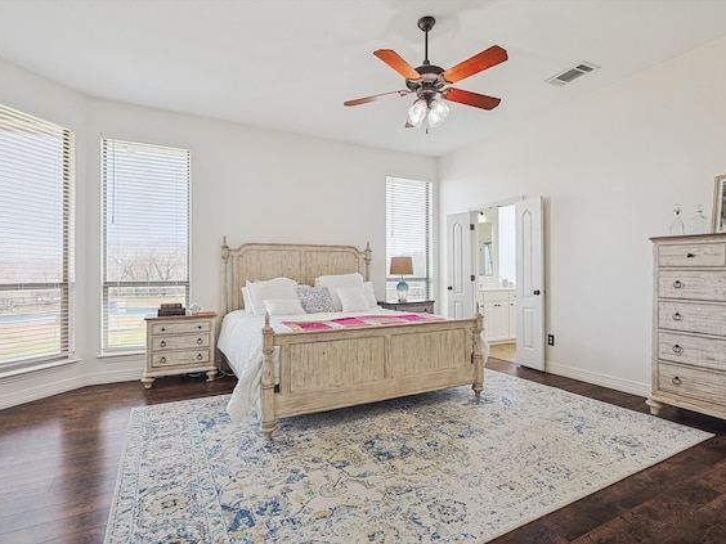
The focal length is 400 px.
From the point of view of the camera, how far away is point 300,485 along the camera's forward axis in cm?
224

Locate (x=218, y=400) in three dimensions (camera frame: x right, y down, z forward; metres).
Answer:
(-1.34, 1.19, 3.72)

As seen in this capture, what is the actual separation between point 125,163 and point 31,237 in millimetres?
1198

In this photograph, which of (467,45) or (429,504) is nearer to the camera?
(429,504)

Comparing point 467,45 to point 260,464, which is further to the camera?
point 467,45

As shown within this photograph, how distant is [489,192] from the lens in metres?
5.51

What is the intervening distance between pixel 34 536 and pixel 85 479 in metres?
0.52

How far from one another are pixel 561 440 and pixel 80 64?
495 cm

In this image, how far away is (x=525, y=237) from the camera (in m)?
4.90

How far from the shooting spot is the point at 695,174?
3402mm

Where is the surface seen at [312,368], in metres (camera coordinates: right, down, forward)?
(-0.38, 0.73, 3.02)

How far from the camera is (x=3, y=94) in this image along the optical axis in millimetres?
3500

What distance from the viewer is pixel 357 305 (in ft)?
15.5

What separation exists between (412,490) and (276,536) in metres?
0.75

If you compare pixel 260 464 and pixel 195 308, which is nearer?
pixel 260 464

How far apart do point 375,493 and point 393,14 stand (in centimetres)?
306

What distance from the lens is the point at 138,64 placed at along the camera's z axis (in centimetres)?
353

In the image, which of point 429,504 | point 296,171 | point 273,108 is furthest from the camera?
point 296,171

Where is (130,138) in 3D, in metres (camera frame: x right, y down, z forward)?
(-2.56, -1.47, 4.43)

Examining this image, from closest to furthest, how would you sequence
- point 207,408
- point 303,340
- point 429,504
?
point 429,504 → point 303,340 → point 207,408

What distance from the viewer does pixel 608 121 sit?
13.3ft

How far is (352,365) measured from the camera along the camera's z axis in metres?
3.18

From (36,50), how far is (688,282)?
18.1 feet
